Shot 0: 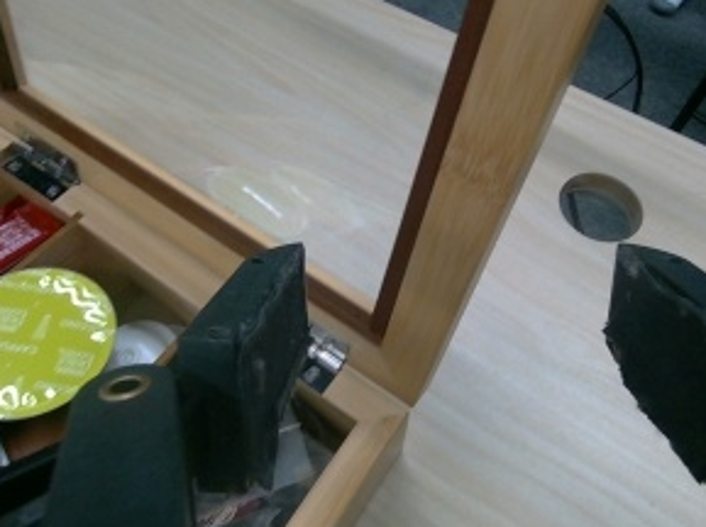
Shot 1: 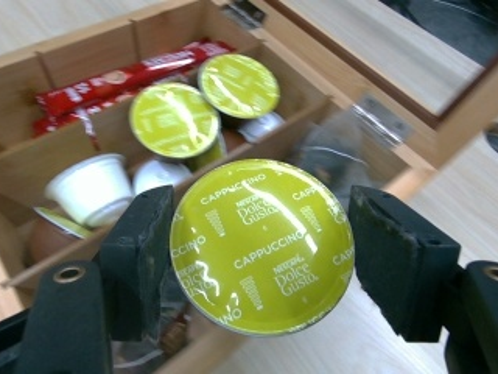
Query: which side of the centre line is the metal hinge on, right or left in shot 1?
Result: Right
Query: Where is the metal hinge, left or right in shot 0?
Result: Left
